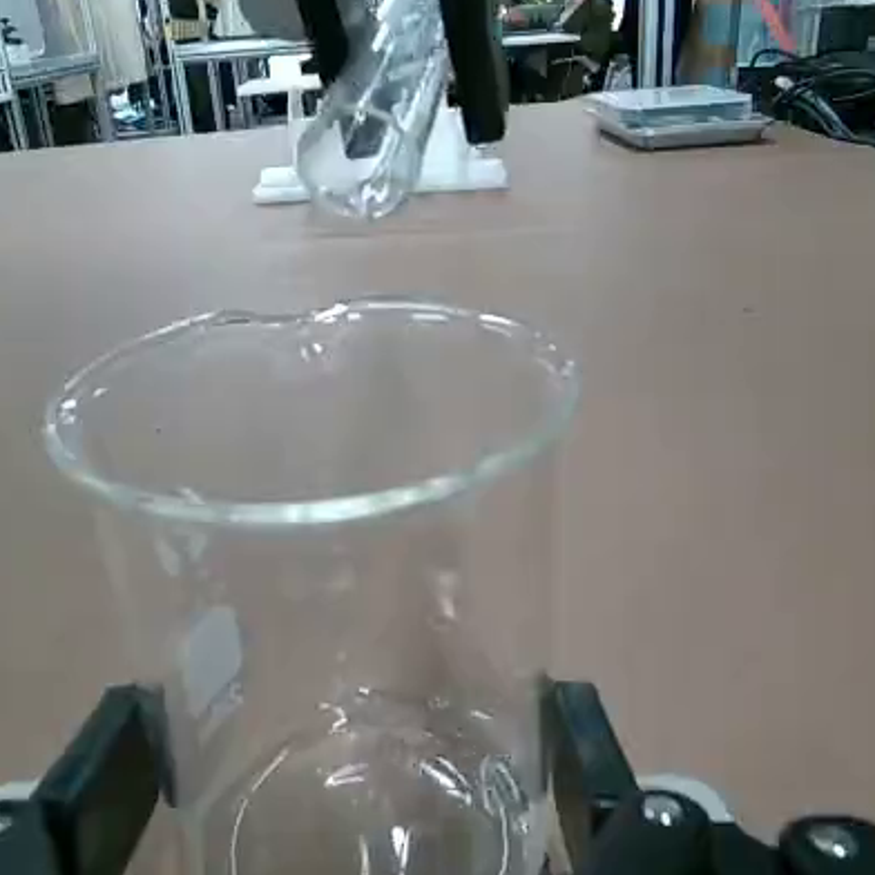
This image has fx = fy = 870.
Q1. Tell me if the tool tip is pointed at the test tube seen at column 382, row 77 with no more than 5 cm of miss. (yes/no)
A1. No

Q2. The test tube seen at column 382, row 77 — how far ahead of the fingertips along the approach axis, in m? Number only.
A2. 0.099

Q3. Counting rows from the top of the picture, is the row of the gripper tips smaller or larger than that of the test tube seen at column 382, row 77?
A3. Larger

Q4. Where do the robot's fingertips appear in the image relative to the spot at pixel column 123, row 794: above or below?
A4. Above

